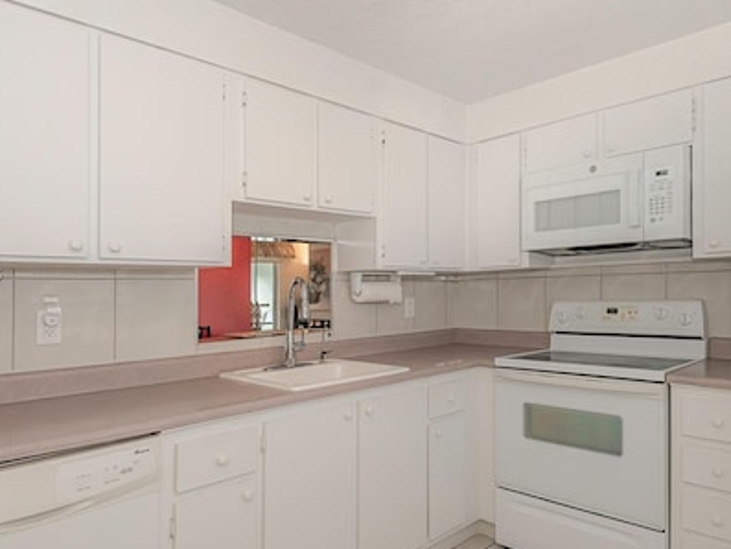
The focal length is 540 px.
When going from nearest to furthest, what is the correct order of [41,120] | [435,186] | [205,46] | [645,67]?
[41,120]
[205,46]
[645,67]
[435,186]

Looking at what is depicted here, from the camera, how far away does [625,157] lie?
264cm

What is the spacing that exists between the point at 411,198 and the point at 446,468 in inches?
54.9

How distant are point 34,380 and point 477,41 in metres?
2.26

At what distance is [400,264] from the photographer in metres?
2.88

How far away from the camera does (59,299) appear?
1.95m

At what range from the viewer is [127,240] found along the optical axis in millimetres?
1848

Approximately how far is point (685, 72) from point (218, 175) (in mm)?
2109

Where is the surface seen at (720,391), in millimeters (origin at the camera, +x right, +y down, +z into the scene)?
(1344, 442, 2080)

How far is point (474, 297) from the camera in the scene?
3622 mm

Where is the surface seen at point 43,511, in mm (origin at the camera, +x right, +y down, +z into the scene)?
(-821, 602, 1363)

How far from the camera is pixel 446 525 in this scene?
2.60 m

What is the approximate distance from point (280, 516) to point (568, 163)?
2194mm

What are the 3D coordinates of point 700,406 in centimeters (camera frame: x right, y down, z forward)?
(130, 51, 213)

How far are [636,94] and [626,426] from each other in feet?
5.06

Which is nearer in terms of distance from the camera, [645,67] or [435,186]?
[645,67]

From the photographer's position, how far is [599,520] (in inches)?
91.8

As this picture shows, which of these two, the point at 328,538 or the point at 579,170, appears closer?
the point at 328,538

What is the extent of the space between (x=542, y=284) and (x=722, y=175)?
113 cm

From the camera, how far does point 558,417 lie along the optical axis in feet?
8.10

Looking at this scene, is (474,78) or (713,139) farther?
(474,78)

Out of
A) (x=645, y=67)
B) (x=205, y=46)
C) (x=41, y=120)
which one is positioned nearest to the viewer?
(x=41, y=120)

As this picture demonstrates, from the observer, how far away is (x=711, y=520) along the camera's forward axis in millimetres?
2097
